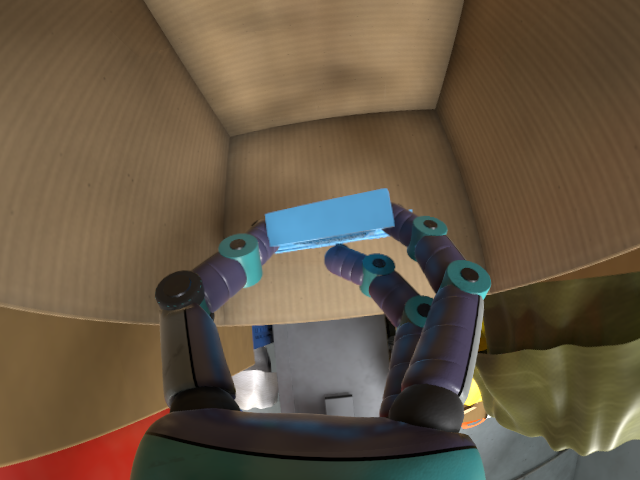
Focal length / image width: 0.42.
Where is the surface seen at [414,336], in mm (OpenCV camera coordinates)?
(29, 30, 76)

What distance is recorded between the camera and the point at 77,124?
9.5 centimetres

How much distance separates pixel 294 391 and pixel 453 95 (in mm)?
788

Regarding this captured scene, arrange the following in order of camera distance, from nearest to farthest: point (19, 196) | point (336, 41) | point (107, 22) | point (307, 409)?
point (19, 196) → point (107, 22) → point (336, 41) → point (307, 409)

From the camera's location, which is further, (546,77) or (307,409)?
(307,409)

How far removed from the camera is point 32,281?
0.221 ft

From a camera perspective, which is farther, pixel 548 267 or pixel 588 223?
pixel 548 267

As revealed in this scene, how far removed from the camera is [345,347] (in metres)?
0.738

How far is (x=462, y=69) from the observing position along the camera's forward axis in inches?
8.01

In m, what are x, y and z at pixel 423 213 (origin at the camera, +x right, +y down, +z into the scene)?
(0.107, -0.027, 0.264)

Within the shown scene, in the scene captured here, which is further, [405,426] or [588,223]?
[588,223]

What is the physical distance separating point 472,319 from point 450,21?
27.0 centimetres

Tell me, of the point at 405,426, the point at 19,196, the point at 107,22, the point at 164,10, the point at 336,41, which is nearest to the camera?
the point at 405,426

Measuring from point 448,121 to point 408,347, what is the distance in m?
0.290

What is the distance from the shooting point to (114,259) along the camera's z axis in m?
0.125

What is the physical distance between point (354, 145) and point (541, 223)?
0.706ft

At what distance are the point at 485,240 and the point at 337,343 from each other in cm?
60.1

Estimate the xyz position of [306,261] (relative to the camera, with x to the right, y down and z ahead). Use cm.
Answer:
(-1.3, 2.1, 26.6)

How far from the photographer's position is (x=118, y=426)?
0.139 meters

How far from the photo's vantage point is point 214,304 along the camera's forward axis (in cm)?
8.4

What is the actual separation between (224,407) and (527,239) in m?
0.217

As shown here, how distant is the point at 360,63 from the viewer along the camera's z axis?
0.768ft

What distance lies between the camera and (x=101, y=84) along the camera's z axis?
10.8 cm
